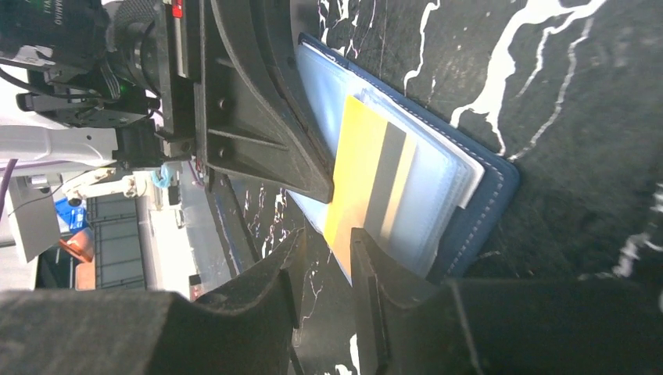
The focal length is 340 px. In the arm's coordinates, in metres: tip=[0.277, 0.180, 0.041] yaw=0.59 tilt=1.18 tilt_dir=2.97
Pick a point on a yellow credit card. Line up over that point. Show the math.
Yellow credit card: at (355, 173)
Going straight down, the gripper lands at: (383, 224)
Offset right in the image ≈ -0.006 m
Offset up in the image ≈ 0.025 m
Image right, in the arm's axes = (cos(yaw), sin(yaw)) = (cos(0.59), sin(0.59)) = (0.831, 0.556)
Image up, in the arm's axes = (-sin(yaw), cos(yaw)) = (-0.556, 0.831)
Move = offset right · image right + offset up · image up = -0.006 · (0.831, 0.556) + 0.025 · (-0.556, 0.831) = (-0.019, 0.017) m
Target = tip + move = (0.277, 0.180) + (-0.019, 0.017) = (0.258, 0.197) m
Distance to move = √((-0.019)² + 0.017²) = 0.025 m
Lined up before the move (within 0.02 m)? 0.025 ≥ 0.02, so no
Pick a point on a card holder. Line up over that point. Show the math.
Card holder: at (480, 203)
Going straight down, the gripper lands at: (383, 224)
Offset right in the image ≈ 0.058 m
Offset up in the image ≈ 0.022 m
Image right, in the arm's axes = (cos(yaw), sin(yaw)) = (cos(0.59), sin(0.59)) = (0.831, 0.556)
Image up, in the arm's axes = (-sin(yaw), cos(yaw)) = (-0.556, 0.831)
Move = offset right · image right + offset up · image up = 0.058 · (0.831, 0.556) + 0.022 · (-0.556, 0.831) = (0.036, 0.051) m
Target = tip + move = (0.277, 0.180) + (0.036, 0.051) = (0.313, 0.231) m
Distance to move = √(0.036² + 0.051²) = 0.062 m
Lined up before the move (within 0.02 m)? 0.062 ≥ 0.02, so no
